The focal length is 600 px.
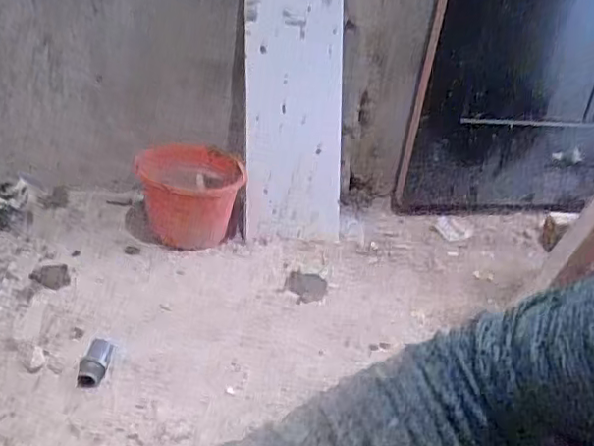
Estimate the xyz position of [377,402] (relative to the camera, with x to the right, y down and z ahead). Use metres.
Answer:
(0.050, 0.112, 0.379)

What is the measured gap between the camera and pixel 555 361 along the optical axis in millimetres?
338

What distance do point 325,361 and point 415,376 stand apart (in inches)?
23.93

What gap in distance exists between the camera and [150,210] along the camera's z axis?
120.2 cm

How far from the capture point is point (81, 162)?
1.358 metres

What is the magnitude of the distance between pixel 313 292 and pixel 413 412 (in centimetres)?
77.5

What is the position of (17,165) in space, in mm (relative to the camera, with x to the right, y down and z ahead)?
(-633, -130, 1336)

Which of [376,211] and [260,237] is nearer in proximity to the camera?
[260,237]

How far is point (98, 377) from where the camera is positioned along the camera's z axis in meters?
0.862

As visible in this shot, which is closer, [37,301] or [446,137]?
[37,301]

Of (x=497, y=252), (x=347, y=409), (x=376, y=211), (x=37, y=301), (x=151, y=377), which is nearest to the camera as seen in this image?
(x=347, y=409)

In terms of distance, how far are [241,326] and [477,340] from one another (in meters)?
0.678

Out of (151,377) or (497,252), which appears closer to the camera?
(151,377)

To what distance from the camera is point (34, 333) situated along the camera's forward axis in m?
0.951

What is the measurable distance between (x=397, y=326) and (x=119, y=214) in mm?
691

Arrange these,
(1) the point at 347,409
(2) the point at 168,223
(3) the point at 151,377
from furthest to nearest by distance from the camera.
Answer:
1. (2) the point at 168,223
2. (3) the point at 151,377
3. (1) the point at 347,409

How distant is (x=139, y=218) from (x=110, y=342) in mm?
510

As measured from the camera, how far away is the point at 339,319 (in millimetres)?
1078

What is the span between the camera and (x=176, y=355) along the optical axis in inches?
36.96

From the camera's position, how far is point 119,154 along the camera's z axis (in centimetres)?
138.6

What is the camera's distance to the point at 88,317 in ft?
3.249

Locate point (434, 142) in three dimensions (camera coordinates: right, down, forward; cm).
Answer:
(31.2, -18.2, 138.4)

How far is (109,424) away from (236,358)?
0.741ft
